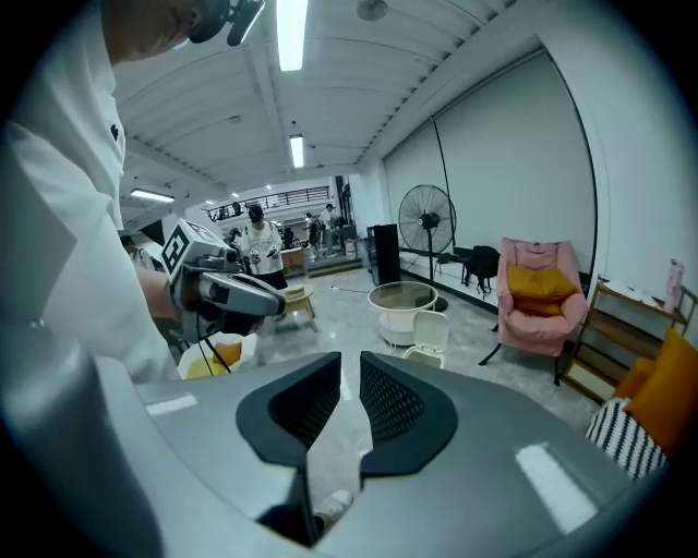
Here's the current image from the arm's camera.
Work out how far point (300, 192) is from the camera's viewpoint. (in metres)
About 5.19 m.
Work out how far point (435, 204) is from the camera's viewpoint. (in metres)
About 1.51 m.
Work out how far point (431, 266) is from the camera's viewpoint. (in metres)
About 1.86 m.
Work out how far point (466, 360) is from the camera's viewpoint. (in metres)
About 1.03 m.
Work out how far point (226, 215) is from the camera's viewpoint. (in metres)
About 4.77 m.
Work out how far point (477, 214) is from the camera's viewpoint. (in metres)
About 1.69 m.
Tell me the distance from the viewpoint to point (228, 210). (in metres)
4.76 m from the camera.
What is the true 3D distance from point (228, 210) to point (431, 266) (metres)?
The distance is about 6.32 m.
